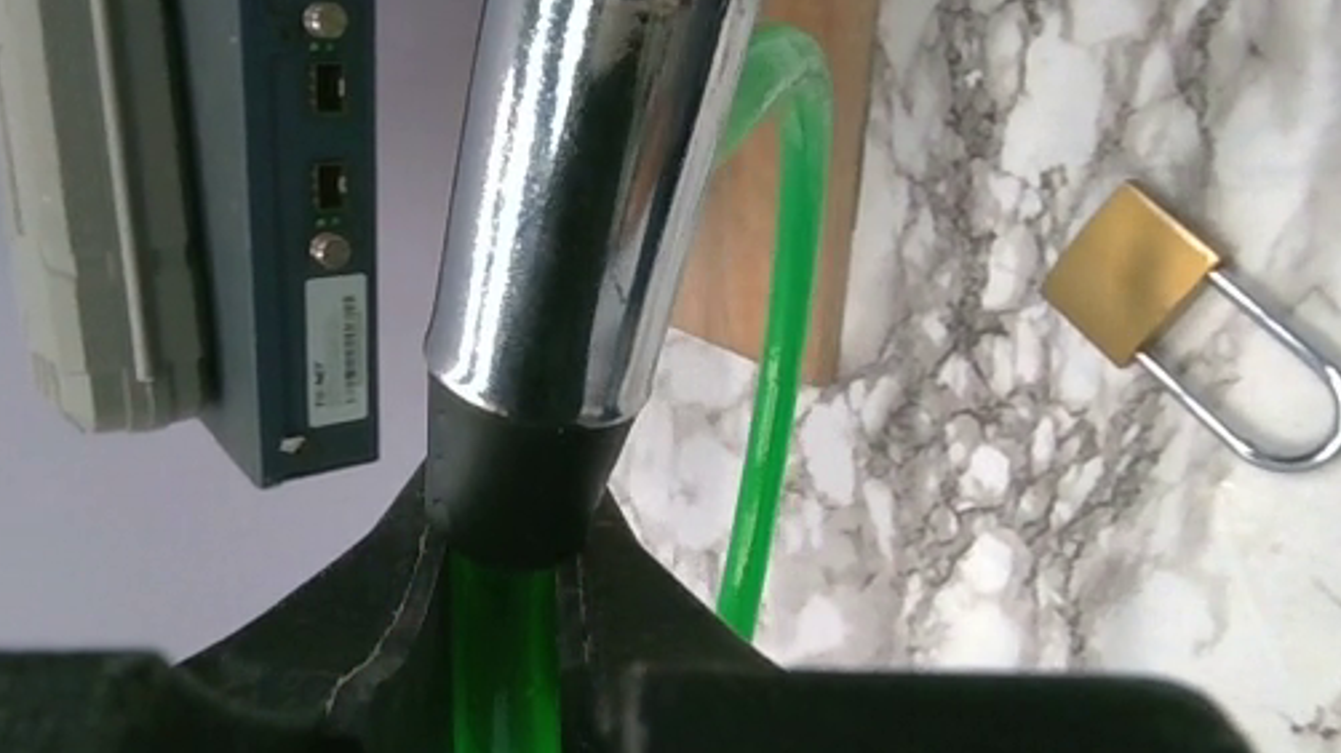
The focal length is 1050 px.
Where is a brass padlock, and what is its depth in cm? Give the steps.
Position in the image: (1133, 268)
Edges: (1080, 231), (1332, 457)
Span in the image = sqrt((1332 - 1080)^2 + (457 - 231)^2) = 338 px
Real span: about 11.4 cm
Depth = focal length * real span / span in the image = 1050 * 11.4 / 338 = 35.4 cm
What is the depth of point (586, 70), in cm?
8.0
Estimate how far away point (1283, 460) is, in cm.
35.4
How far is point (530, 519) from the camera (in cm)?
10.0
